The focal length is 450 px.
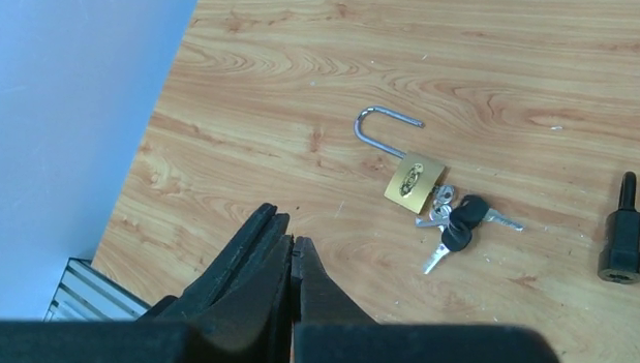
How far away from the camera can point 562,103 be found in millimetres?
431

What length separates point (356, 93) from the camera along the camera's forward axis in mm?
547

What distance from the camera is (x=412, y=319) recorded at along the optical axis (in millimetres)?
444

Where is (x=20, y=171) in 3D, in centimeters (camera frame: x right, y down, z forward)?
(-42.2, -1.4, 61.7)

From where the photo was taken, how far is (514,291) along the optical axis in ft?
1.34

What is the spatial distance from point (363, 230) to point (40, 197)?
0.49 m

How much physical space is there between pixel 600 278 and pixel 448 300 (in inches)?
5.14

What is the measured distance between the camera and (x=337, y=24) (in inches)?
23.24

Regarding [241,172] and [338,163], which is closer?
[338,163]

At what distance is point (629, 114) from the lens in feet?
1.32

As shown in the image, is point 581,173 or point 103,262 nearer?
point 581,173

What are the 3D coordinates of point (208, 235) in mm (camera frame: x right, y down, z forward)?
(-151, 73, 600)

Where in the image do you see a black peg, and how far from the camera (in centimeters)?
[622,245], 33.3 centimeters

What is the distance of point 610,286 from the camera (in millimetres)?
374

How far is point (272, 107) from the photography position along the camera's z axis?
1.983ft

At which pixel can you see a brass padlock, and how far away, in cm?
(413, 179), 46.6 cm

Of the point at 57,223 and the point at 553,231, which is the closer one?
the point at 553,231

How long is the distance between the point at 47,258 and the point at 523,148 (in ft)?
2.25

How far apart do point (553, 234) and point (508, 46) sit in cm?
20.3
